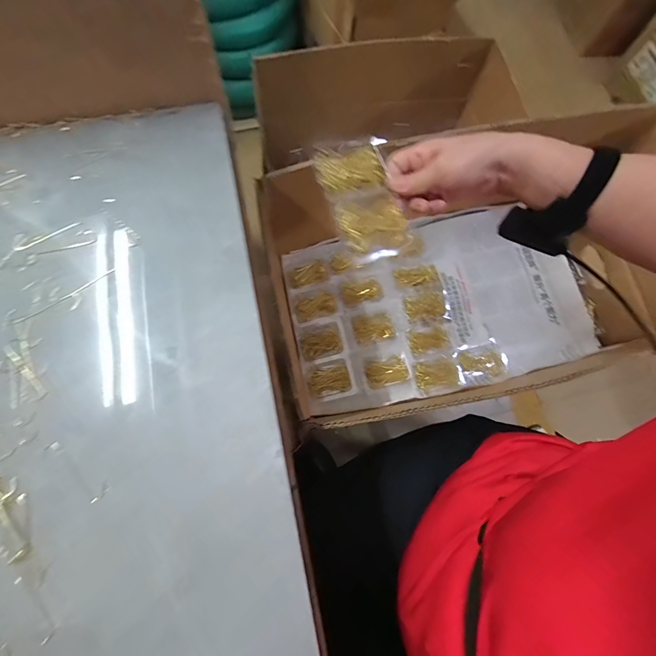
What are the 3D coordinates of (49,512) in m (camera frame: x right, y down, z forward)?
(-0.217, 0.144, 0.259)

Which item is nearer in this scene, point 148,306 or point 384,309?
point 148,306

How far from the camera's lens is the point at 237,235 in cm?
32.9

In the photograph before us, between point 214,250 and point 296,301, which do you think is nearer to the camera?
point 214,250

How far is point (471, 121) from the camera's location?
98.5 centimetres

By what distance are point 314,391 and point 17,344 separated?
397mm

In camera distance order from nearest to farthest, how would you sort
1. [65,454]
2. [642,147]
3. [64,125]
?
[65,454] → [64,125] → [642,147]

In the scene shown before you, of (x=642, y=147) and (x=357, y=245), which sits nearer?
(x=357, y=245)

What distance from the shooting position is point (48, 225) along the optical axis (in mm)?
331

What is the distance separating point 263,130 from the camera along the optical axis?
898 mm

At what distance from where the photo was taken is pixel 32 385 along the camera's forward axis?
0.283 m

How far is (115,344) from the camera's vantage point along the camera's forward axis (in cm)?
29.5

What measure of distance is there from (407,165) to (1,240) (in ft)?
1.359

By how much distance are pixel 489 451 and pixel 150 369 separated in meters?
0.394

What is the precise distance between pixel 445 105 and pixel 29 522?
1.246 m

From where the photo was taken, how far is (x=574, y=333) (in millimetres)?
631

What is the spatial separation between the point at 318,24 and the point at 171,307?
51.04 inches

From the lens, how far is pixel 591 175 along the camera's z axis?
11.67 inches

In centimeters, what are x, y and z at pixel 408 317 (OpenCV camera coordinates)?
(15.1, -1.9, 62.3)

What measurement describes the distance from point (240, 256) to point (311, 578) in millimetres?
282

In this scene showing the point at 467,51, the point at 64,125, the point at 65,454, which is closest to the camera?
the point at 65,454

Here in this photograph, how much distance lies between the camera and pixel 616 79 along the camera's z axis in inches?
63.65

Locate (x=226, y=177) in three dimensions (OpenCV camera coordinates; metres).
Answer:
(-0.105, -0.156, 0.344)
